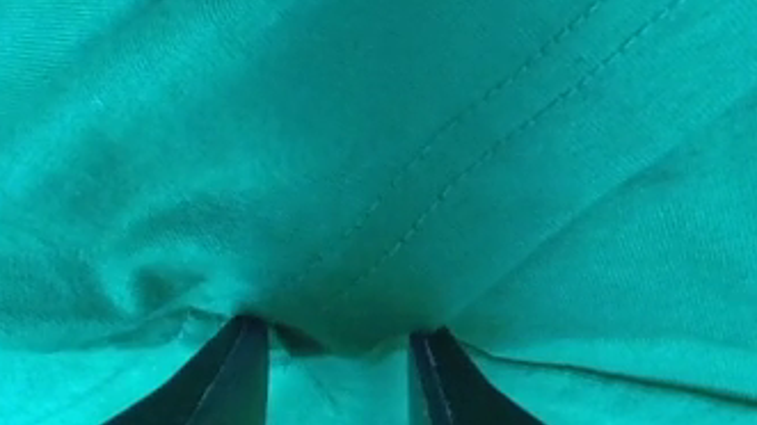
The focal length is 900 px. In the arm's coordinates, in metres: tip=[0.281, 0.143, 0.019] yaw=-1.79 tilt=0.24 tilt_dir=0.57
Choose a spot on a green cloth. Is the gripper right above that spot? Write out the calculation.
Green cloth: at (616, 21)
Where the gripper would land: (338, 315)
Gap right in the image ≈ 0.038 m
Gap up in the image ≈ 0.057 m
Image right, in the arm's axes = (cos(yaw), sin(yaw)) = (cos(-1.79), sin(-1.79)) = (-0.217, -0.976)
Image up, in the arm's axes = (-sin(yaw), cos(yaw)) = (0.976, -0.217)
Move = gap right × image right + gap up × image up = 0.038 × (-0.217, -0.976) + 0.057 × (0.976, -0.217) = (0.047, -0.049) m
New position = tip + move = (0.281, 0.143) + (0.047, -0.049) = (0.328, 0.094) m
Distance to move = √(0.047² + (-0.049)²) = 0.068 m
Lined up (within 0.02 m)? 0.068 ≥ 0.02, so no
